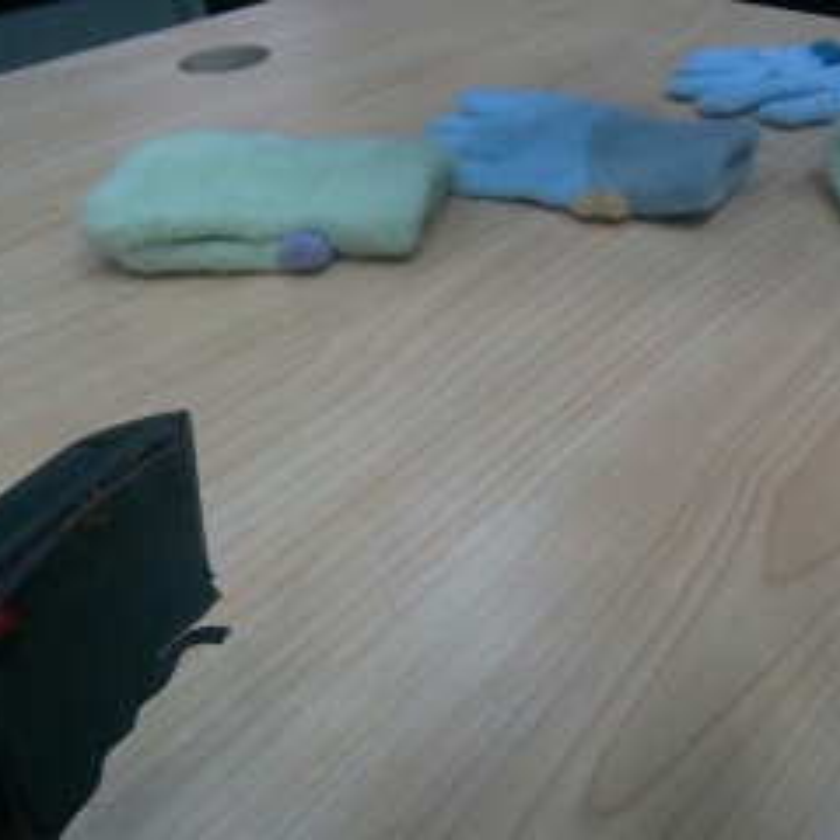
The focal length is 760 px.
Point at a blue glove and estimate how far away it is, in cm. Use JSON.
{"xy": [551, 148], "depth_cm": 28.1}
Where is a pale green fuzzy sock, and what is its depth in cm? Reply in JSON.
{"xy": [222, 201], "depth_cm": 24.0}
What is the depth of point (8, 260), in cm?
25.7
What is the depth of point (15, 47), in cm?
125.6
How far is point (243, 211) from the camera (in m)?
0.24
